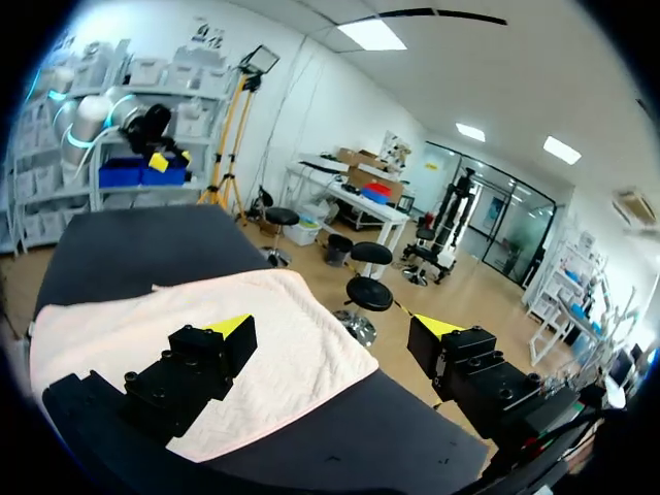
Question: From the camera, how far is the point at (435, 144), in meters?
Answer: approximately 4.538 meters

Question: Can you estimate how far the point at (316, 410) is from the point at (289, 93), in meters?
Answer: approximately 2.824 meters

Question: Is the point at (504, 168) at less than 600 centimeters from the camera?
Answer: yes

